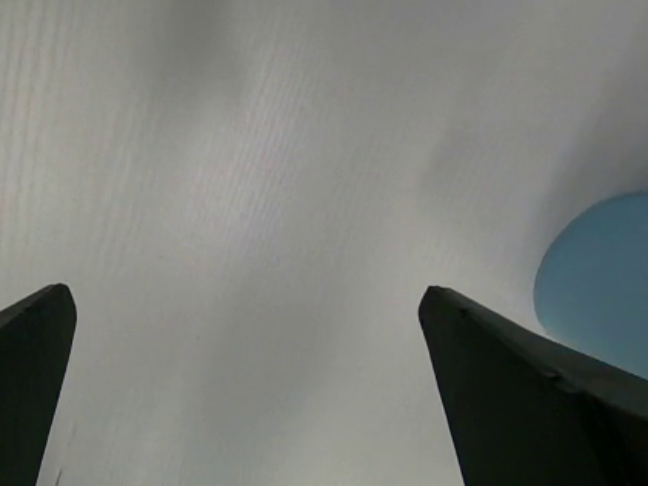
Question: how much further back is the spot at x=517, y=233 compared to the spot at x=482, y=317
Tell me briefly.
Answer: By about 22.1 cm.

Question: Camera-to-spot at x=388, y=276 range? Tell me briefly.
Answer: Its depth is about 33.6 cm.

Question: Distance from the spot at x=63, y=0 to the spot at x=517, y=233? Tell me briefly.
Answer: Best guess: 25.9 cm.

Question: distance from the spot at x=422, y=389 to the spot at x=388, y=276? Tell me briefly.
Answer: I get 8.7 cm.

